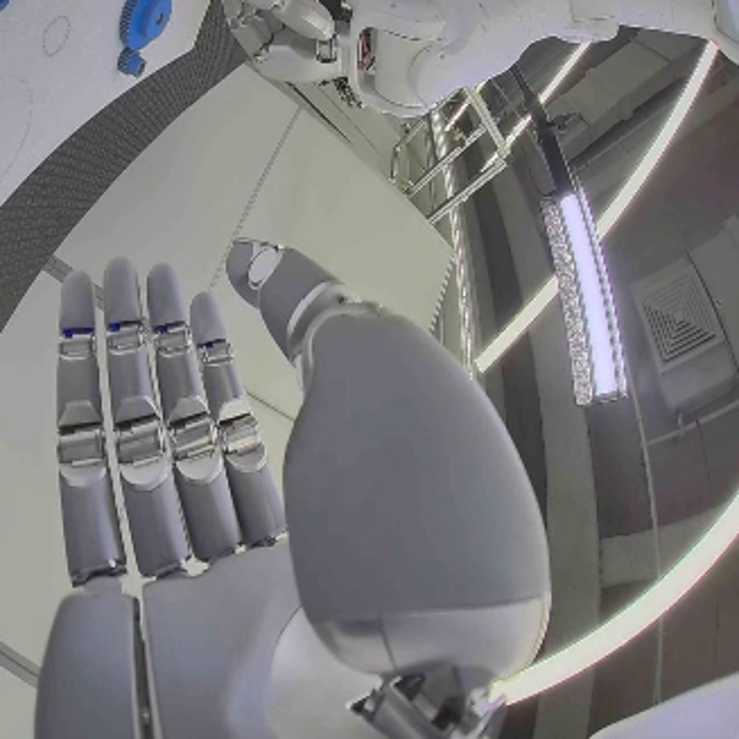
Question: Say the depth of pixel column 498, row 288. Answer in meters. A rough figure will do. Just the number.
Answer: 2.69

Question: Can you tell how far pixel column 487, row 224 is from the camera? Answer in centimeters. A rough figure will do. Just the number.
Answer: 288

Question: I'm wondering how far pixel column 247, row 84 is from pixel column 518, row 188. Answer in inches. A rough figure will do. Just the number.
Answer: 101

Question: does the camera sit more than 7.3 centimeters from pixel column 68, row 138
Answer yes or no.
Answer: yes

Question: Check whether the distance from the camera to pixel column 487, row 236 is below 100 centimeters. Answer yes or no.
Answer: no

